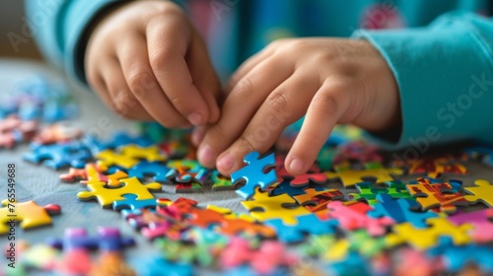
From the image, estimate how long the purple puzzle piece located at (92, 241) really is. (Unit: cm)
about 3cm
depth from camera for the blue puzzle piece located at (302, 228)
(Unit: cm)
about 32cm
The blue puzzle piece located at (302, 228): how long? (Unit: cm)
about 3cm
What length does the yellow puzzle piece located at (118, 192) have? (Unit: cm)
about 4cm
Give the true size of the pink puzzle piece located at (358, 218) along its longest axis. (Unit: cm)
about 3cm
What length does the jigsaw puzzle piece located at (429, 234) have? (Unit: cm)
about 3cm
